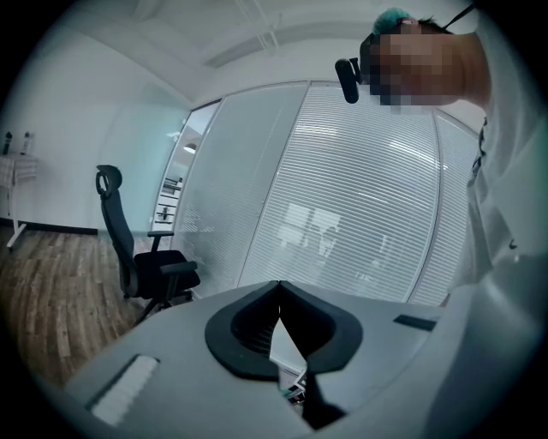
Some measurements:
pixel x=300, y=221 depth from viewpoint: 791 millimetres
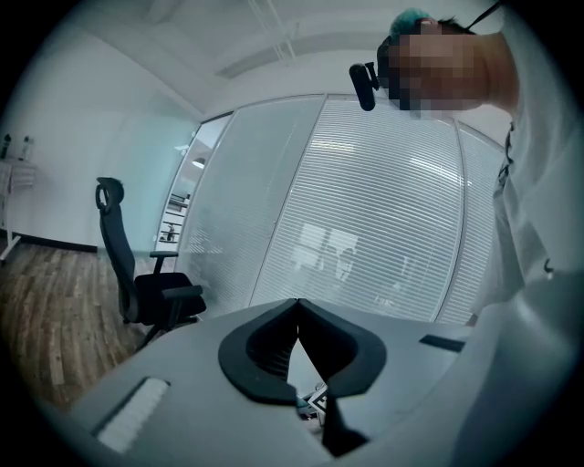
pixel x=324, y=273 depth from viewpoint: 736 millimetres
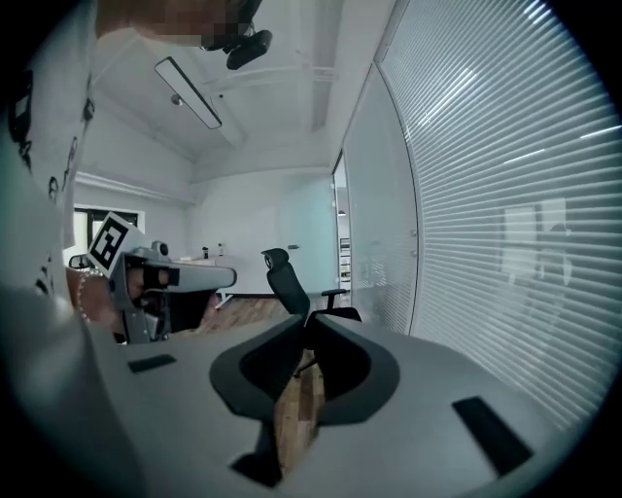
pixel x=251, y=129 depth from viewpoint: 2417 millimetres
